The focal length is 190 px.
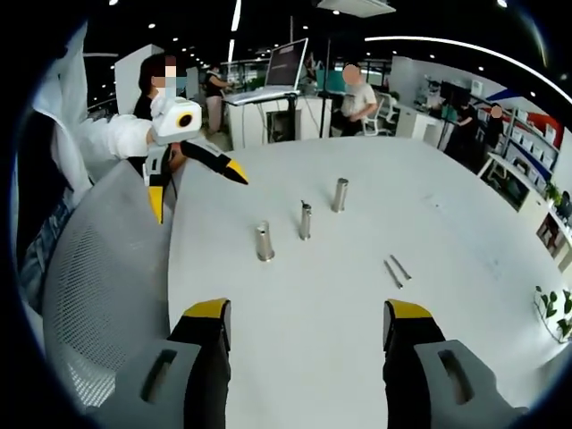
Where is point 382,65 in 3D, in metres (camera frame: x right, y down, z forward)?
(2.301, -4.170, 3.499)

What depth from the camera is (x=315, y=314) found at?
0.211 metres

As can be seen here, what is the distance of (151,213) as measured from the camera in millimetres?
288

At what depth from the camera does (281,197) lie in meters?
0.385

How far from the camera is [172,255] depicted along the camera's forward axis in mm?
265

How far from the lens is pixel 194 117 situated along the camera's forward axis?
0.719 ft

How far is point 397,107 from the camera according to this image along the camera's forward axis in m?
2.697

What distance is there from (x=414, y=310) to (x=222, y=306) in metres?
0.104

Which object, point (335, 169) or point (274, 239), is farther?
point (335, 169)

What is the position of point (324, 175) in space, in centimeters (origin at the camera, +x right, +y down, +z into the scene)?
(6.9, -10.8, 46.0)

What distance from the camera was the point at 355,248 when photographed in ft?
0.947

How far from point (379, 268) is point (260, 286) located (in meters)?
0.174

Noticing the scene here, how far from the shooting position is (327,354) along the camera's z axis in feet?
0.566

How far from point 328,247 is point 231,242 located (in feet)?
0.505

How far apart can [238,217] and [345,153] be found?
41.8 cm

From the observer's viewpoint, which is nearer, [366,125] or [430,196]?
[430,196]

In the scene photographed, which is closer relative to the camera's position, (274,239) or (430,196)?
(274,239)
